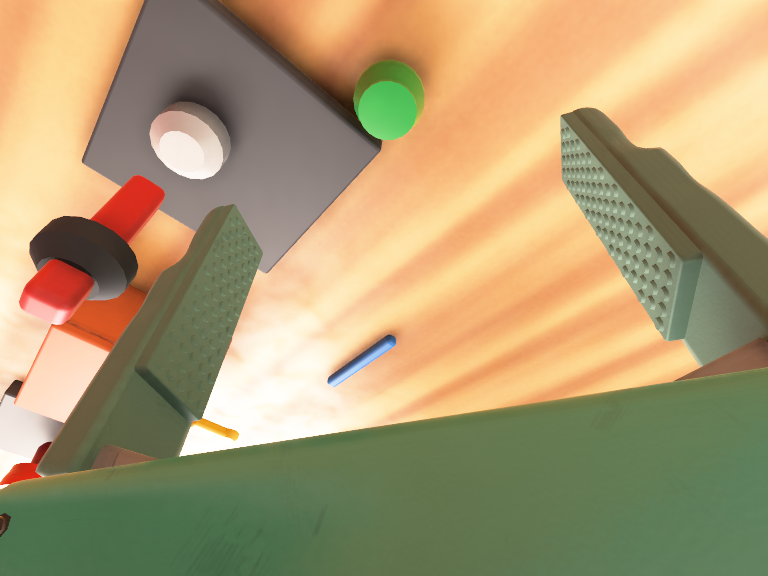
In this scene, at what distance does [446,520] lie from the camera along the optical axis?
4.1 cm

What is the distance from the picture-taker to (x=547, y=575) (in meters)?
0.036

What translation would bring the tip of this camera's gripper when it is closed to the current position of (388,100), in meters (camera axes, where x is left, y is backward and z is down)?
(0.002, -0.017, -0.037)

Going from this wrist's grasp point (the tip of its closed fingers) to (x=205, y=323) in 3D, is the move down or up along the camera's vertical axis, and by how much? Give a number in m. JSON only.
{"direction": "down", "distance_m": 0.041}

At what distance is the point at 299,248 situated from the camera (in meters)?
0.240

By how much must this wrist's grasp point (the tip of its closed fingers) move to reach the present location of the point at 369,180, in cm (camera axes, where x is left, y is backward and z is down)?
(1.0, -6.6, -2.0)

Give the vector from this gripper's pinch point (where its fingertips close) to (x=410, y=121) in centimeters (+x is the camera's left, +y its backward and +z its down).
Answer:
(-0.7, -2.2, -3.2)

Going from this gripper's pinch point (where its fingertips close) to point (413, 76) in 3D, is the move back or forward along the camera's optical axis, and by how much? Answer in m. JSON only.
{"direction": "forward", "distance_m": 0.020}

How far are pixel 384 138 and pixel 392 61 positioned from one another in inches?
1.08

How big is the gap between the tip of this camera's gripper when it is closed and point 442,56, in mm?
68

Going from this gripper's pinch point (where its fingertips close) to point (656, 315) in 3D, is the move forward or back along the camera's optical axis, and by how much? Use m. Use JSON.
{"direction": "back", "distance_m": 0.054}

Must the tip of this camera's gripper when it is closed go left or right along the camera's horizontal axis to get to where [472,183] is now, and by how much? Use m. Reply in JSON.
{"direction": "right", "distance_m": 0.039}

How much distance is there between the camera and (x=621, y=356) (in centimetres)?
28.4

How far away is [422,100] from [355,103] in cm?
2.6

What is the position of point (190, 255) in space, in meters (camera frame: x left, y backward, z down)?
(0.055, -0.125, -0.009)

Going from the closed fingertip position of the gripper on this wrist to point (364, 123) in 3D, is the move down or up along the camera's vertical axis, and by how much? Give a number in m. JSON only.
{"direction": "up", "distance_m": 0.032}

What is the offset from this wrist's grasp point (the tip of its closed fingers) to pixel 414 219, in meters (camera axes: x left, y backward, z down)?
(-0.012, -0.080, -0.004)

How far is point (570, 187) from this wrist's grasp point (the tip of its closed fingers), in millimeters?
54

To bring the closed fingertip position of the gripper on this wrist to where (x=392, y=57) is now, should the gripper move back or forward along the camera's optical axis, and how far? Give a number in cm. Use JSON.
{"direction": "forward", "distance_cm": 2.9}

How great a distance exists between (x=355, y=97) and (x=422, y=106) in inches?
1.03
